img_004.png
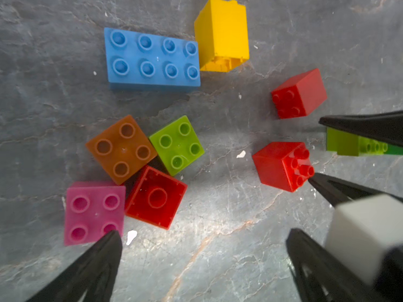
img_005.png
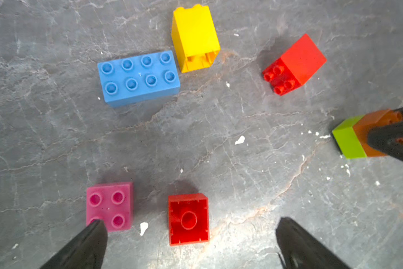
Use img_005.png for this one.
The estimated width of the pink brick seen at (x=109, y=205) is 3.4 cm.
